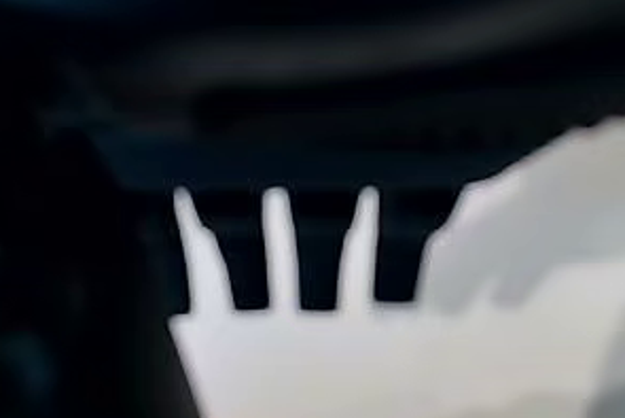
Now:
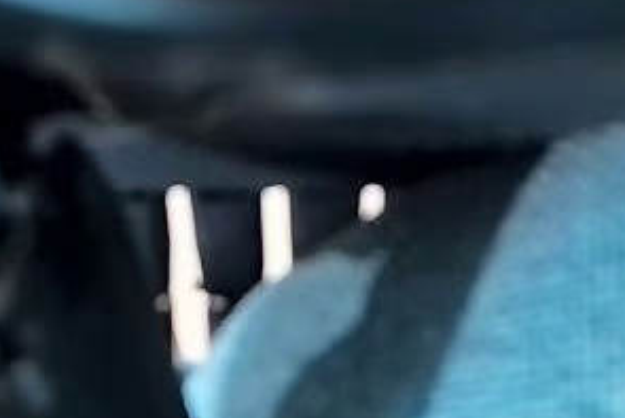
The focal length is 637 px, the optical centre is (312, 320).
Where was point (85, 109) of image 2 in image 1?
on the gripper
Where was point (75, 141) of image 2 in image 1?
on the gripper
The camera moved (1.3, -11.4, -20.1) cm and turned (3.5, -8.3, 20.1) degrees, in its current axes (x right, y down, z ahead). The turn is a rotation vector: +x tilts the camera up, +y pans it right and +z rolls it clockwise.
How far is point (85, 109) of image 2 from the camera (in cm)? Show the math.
Match in image 1: it moves with the camera, so can't triangulate
Estimated depth ≈ 5.9 cm
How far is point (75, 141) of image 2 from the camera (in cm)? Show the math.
Match in image 1: it moves with the camera, so can't triangulate
Estimated depth ≈ 6.2 cm
